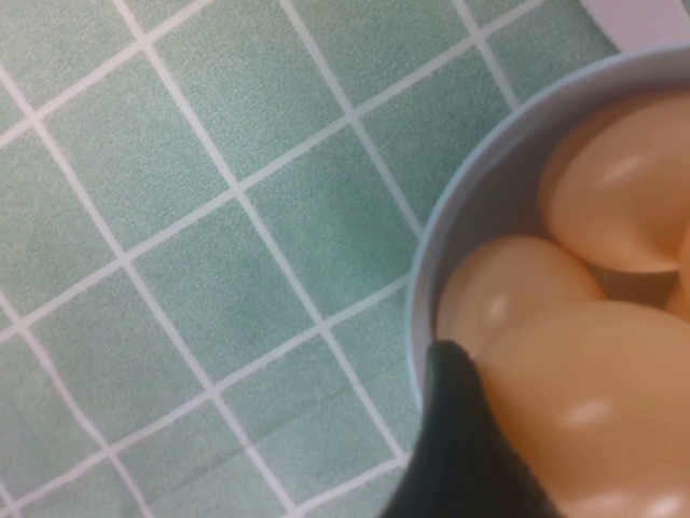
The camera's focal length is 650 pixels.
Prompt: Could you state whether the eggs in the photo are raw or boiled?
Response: That cannot be determined from the photo.

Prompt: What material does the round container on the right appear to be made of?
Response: Possibly plastic or ceramic.

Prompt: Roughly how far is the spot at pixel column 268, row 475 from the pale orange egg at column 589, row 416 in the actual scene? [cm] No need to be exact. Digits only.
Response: 13

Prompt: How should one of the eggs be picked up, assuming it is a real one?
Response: Gently, with a light grip.

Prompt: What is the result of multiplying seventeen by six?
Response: Seventeen multiplied by six equals one hundred and two.

